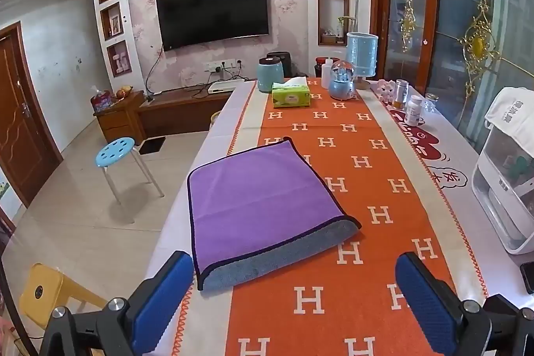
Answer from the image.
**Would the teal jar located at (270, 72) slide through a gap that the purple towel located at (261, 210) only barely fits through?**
Yes.

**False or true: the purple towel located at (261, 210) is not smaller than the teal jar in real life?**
True.

